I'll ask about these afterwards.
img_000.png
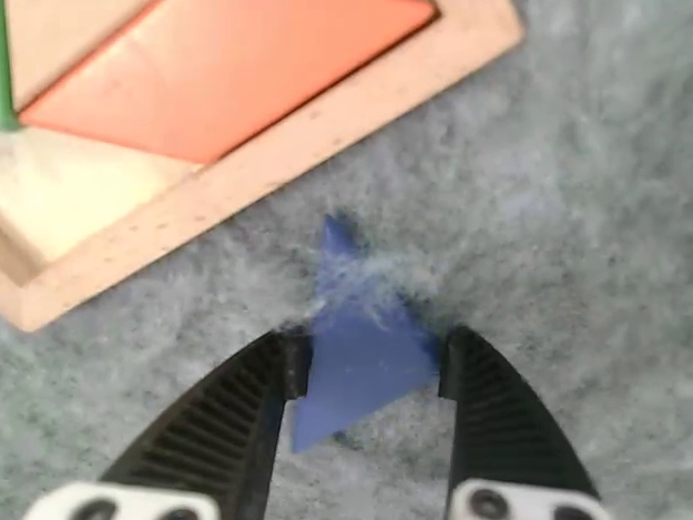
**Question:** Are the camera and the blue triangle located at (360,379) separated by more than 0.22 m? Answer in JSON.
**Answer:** {"estimate": false}

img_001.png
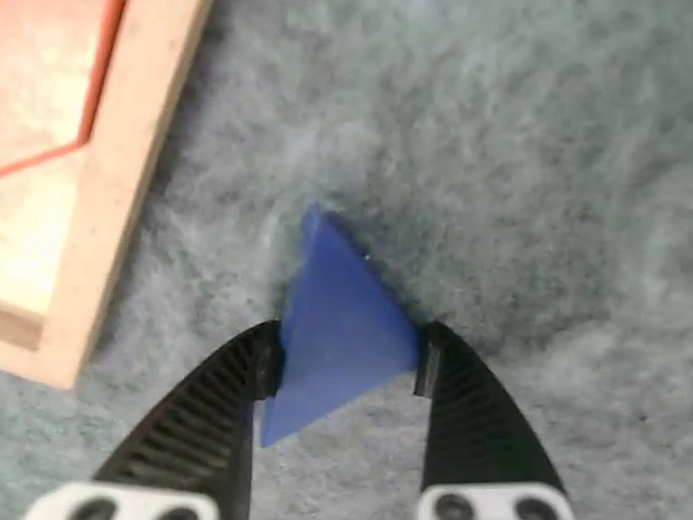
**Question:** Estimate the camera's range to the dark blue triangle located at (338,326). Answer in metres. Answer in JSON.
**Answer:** {"estimate_m": 0.106}

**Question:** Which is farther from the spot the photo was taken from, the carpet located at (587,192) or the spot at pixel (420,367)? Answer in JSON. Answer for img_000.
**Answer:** {"estimate": "spot at pixel (420,367)"}

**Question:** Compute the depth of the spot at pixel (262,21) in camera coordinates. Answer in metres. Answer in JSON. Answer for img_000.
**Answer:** {"estimate_m": 0.081}

